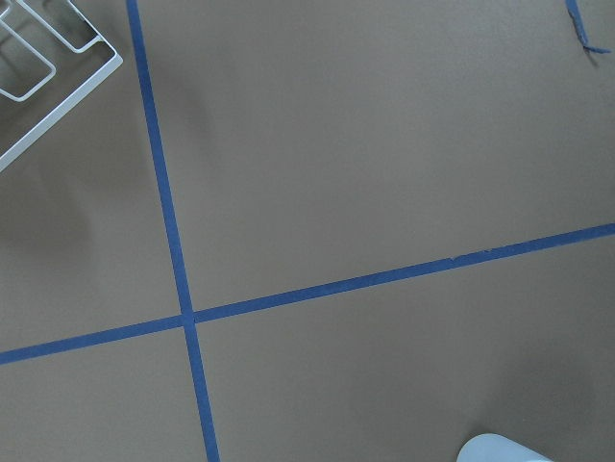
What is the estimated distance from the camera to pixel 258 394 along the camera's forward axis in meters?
0.380

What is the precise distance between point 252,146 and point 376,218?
0.416 ft

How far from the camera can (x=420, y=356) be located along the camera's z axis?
15.11 inches

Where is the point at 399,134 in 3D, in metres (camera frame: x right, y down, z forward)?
(0.082, -0.089, 0.400)

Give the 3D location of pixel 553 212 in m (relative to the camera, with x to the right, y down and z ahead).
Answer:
(0.218, -0.019, 0.396)

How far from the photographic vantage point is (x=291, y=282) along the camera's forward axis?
0.388 m

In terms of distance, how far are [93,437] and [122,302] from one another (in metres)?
0.114

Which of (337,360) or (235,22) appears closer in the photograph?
(337,360)

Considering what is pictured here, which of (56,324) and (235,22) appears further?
(235,22)

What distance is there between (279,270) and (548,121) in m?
0.277

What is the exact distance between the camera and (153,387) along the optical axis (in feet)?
1.244

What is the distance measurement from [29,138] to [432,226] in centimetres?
36.2

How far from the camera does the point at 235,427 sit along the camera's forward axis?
14.85 inches

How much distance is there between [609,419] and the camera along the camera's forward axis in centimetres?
38.1

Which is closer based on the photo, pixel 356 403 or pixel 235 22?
pixel 356 403

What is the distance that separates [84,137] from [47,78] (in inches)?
2.38

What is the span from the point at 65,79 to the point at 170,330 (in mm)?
241

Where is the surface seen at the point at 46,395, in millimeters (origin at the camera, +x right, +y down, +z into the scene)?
(-222, 137, 378)

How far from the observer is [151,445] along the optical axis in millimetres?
375

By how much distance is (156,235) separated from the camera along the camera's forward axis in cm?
39.0

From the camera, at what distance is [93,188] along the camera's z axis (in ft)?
1.288
